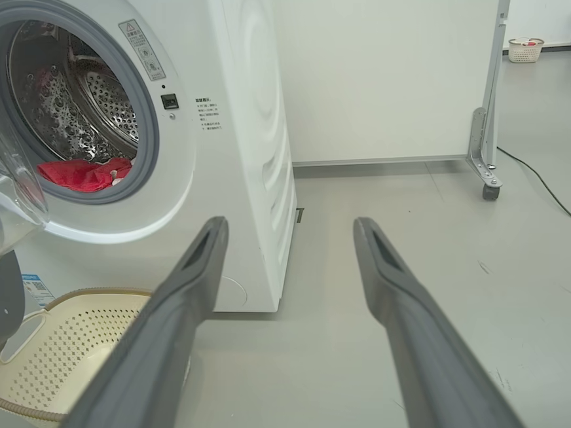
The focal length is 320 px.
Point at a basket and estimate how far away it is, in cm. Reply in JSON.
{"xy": [62, 347], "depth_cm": 56.3}
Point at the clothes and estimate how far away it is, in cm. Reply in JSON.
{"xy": [84, 173], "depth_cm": 58.4}
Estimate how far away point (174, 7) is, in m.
0.359
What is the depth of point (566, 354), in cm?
49.9
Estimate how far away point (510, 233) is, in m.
0.763
